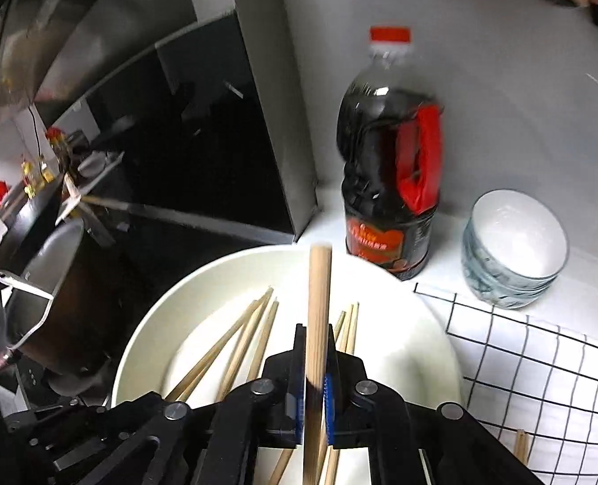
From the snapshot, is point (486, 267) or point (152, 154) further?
point (152, 154)

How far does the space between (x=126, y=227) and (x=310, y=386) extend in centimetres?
58.3

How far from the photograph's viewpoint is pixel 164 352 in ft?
0.809

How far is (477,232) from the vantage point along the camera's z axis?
0.216 m

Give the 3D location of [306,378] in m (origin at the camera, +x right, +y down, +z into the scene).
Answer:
(0.002, 0.044, 0.082)

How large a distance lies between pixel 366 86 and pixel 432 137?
64 millimetres

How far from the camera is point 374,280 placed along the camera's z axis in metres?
0.225

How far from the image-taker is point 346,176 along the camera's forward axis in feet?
0.835

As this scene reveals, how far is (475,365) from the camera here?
8.19 inches

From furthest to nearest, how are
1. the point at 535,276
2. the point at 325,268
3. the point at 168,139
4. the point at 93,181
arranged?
1. the point at 93,181
2. the point at 168,139
3. the point at 535,276
4. the point at 325,268

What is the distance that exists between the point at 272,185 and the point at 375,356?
0.711 ft

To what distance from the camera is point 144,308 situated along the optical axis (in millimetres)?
340

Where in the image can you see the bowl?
(425,323)

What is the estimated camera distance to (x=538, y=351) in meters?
0.186

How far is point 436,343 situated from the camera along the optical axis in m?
0.175

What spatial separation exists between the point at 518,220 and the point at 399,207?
0.142 metres

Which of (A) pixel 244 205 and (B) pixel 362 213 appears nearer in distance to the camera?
(B) pixel 362 213

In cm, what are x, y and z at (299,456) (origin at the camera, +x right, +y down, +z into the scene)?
(-0.2, 17.4, 17.4)
